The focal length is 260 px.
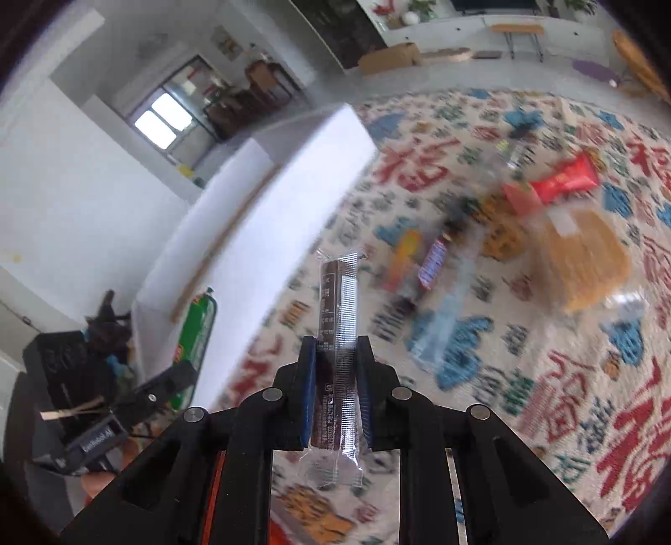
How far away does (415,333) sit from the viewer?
213 mm

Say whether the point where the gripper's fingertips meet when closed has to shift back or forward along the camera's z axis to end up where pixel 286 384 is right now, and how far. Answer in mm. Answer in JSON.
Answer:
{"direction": "back", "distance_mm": 45}

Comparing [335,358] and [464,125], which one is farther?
[464,125]

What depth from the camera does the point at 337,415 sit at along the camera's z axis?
101 millimetres

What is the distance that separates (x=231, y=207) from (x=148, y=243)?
155.3cm

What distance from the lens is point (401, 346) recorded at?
21.4cm

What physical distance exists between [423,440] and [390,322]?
17.8 centimetres

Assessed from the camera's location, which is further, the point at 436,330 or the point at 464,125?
the point at 464,125

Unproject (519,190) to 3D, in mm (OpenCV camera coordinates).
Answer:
(178, -83, 189)

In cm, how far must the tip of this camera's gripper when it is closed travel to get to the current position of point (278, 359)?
17.1

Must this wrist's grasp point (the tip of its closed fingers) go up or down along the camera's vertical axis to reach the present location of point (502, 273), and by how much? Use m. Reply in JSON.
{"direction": "up", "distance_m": 0.041}

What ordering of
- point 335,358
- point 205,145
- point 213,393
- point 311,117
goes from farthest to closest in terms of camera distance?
point 205,145
point 311,117
point 213,393
point 335,358

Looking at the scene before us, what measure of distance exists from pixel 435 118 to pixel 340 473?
18.65 inches

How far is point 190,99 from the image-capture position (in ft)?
11.249

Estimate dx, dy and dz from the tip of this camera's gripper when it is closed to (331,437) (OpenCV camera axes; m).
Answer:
(-0.001, 0.035, -0.029)

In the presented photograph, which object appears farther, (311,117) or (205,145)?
(205,145)

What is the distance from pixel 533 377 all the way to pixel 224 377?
0.340 meters

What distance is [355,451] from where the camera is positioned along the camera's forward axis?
0.100m

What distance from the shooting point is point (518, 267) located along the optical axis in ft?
0.604

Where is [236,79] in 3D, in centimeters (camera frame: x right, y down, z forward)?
(-166.2, -345.3, 328.9)

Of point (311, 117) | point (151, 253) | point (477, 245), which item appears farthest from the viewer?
point (151, 253)

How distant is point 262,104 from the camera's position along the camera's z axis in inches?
126.92

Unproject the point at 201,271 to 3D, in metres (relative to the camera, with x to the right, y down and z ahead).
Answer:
(-0.280, -0.014, 0.505)

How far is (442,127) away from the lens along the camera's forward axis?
12.95 inches

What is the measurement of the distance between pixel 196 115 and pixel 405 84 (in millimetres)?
3940

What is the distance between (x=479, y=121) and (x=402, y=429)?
16.28 inches

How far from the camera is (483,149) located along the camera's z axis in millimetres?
266
